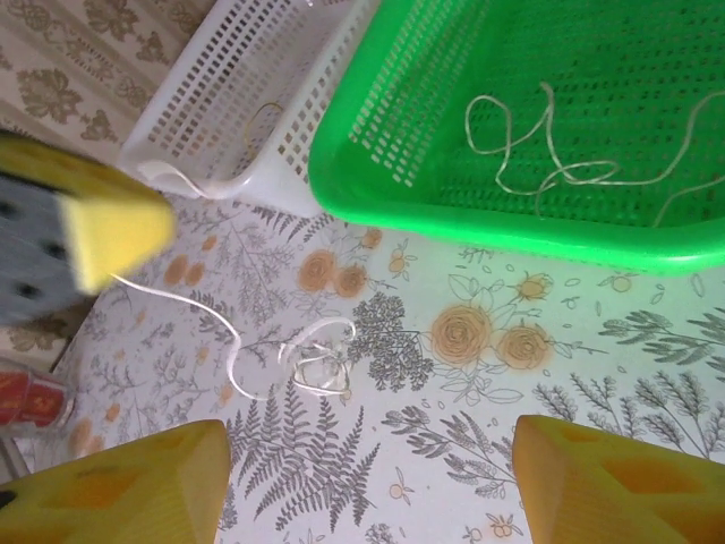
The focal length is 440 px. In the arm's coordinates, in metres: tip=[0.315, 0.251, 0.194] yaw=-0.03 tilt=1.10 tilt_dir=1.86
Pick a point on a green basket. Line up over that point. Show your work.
Green basket: at (628, 65)
Spot straight below the gripper: (555, 503)
Error right in the image ≈ 0.114 m
Error up in the image ≈ 0.259 m
Image right, in the arm's axes = (cos(yaw), sin(yaw)) = (cos(-0.03), sin(-0.03)) = (1.000, -0.030)
Image up, in the arm's axes = (-sin(yaw), cos(yaw)) = (0.030, 1.000)
Move = error right × image right + error up × image up = 0.114 × (1.000, -0.030) + 0.259 × (0.030, 1.000) = (0.122, 0.256) m
Goal = tip + move = (0.315, 0.251) + (0.122, 0.256) = (0.437, 0.507) m
Length of the move = √(0.122² + 0.256²) = 0.284 m
Lined up to begin with (within 0.02 m)? 0.284 ≥ 0.02, so no
